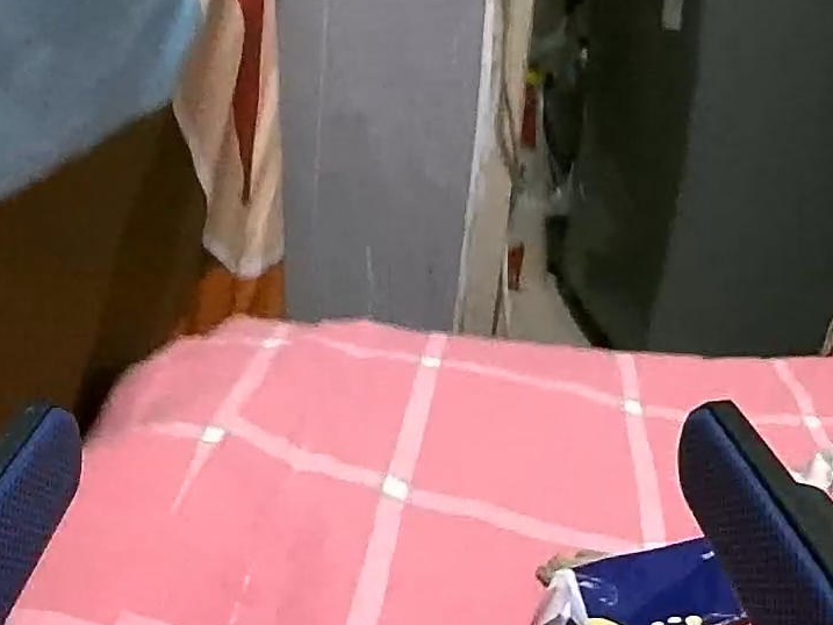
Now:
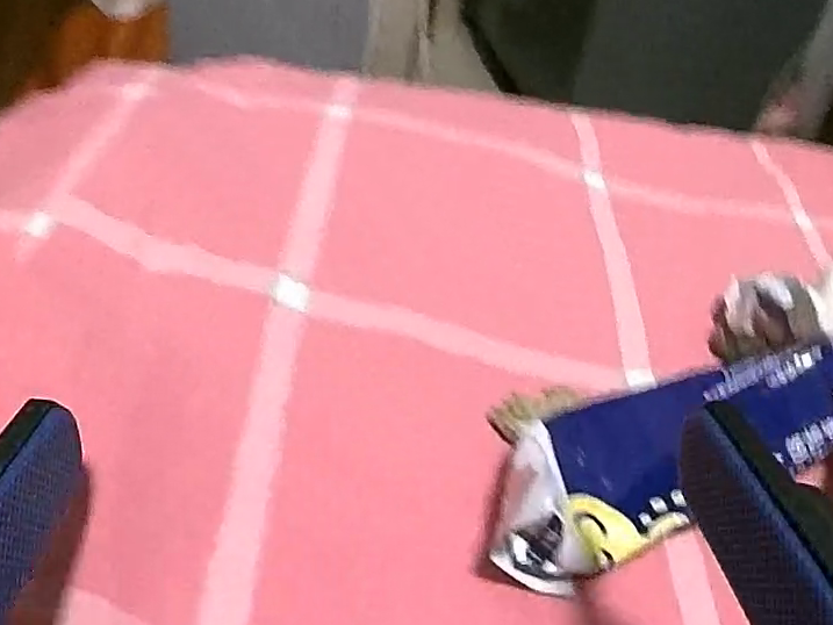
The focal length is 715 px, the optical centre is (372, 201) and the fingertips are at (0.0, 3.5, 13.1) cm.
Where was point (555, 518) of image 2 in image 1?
[572, 622]
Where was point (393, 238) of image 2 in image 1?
[471, 453]
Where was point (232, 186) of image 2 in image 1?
[354, 414]
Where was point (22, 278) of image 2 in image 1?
[202, 471]
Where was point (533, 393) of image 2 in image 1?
[570, 555]
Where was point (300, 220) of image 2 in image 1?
[403, 439]
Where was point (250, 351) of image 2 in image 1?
[366, 526]
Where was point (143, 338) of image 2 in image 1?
[292, 515]
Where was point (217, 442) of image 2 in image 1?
[342, 582]
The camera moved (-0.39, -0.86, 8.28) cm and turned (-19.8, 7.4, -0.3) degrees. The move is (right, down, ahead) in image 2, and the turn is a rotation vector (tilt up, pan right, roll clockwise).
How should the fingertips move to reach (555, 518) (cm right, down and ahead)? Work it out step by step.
In image 1: (572, 622)
Lens distortion: too large to triangulate
Depth by eye ~ 13.2 cm
Right of the camera ~ 3.7 cm
Down from the camera ~ 6.5 cm
Offset = (right, down, depth) - fingertips = (3.7, 6.5, 13.2) - (0.0, 3.5, 13.1) = (3.7, 3.0, 0.1) cm
Would closing now pinch that exact spot? no
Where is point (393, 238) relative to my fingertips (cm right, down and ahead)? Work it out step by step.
In image 1: (471, 453)
Lens distortion: too large to triangulate
Depth by eye ~ 21.9 cm
Right of the camera = (x - centre x) * depth / focal length = (393 - 372) * 21.9 / 715 = 0.6 cm
Down from the camera = (y - centre y) * depth / focal length = (238 - 201) * 21.9 / 715 = 1.1 cm
Offset = (right, down, depth) - fingertips = (0.6, 1.1, 21.9) - (0.0, 3.5, 13.1) = (0.6, -2.4, 8.8) cm
Would closing now pinch that exact spot? no
